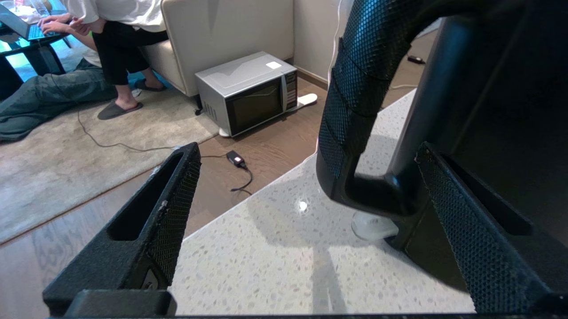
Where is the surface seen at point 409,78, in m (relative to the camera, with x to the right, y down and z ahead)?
(0.892, -0.609, 2.039)

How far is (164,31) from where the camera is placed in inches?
63.56

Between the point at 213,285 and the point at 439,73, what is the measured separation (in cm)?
19.3

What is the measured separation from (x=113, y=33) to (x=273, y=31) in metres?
0.929

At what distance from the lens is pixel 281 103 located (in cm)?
168.1

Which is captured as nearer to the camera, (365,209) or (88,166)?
(365,209)

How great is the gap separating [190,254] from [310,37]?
1.854 meters

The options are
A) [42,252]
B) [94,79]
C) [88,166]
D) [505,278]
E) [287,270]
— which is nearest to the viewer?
[505,278]

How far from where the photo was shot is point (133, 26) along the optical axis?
1606mm

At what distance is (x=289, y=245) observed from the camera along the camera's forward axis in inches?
8.78

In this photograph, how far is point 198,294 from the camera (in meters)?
0.199

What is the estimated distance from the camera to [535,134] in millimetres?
121

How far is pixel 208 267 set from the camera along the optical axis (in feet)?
0.698

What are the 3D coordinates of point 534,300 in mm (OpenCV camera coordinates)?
(57, 31, 65)

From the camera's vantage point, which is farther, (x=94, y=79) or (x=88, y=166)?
(x=94, y=79)

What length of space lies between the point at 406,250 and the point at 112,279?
191 mm

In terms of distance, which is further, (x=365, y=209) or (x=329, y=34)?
(x=329, y=34)

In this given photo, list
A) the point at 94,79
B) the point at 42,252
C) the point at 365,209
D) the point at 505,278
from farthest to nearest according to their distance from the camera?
the point at 94,79, the point at 42,252, the point at 365,209, the point at 505,278

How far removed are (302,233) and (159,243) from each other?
0.526 ft

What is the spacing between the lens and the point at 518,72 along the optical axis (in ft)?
0.370

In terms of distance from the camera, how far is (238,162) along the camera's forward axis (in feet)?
4.829

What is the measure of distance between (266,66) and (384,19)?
163.8 cm

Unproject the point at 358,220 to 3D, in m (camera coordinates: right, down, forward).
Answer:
(0.054, 0.042, 0.209)
